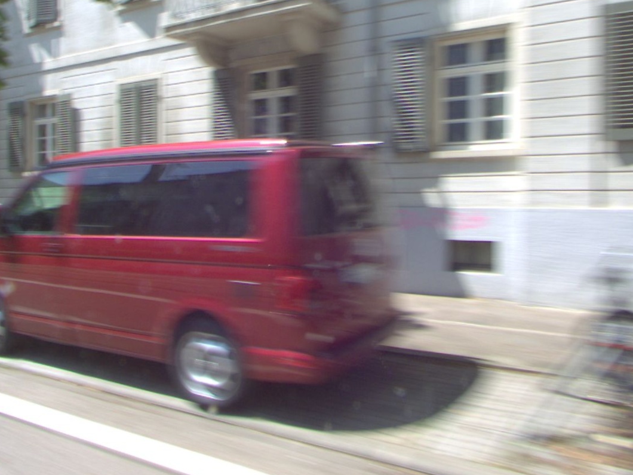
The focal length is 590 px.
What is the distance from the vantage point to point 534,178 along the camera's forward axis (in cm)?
797

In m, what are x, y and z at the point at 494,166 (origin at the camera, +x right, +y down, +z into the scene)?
(2.55, -0.99, 8.47)

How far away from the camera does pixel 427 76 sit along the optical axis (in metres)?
8.79

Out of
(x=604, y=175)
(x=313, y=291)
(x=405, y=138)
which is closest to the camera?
(x=313, y=291)

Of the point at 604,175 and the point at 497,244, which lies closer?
the point at 604,175

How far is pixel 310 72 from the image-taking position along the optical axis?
385 inches

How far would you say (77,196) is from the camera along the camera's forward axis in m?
5.21

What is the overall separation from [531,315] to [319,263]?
14.9 ft

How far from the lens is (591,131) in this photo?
759cm

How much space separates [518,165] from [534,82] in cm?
112

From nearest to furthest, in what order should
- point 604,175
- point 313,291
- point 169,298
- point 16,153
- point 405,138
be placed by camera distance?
point 313,291 → point 169,298 → point 604,175 → point 405,138 → point 16,153

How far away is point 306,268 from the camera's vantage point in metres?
3.99

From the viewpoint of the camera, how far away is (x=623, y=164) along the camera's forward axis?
747cm

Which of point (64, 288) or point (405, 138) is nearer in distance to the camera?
point (64, 288)

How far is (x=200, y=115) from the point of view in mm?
11205

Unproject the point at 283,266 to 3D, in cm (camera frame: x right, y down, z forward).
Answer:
(-22, 19, 401)

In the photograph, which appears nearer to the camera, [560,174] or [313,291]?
[313,291]

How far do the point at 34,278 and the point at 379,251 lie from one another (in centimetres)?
320

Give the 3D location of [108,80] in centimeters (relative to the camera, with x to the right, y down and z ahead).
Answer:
(-453, -329, 1252)

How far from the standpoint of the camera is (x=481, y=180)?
858 cm

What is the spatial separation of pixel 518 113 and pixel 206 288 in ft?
18.9

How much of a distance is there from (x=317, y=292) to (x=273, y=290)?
12.1 inches

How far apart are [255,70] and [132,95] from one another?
3.43 meters
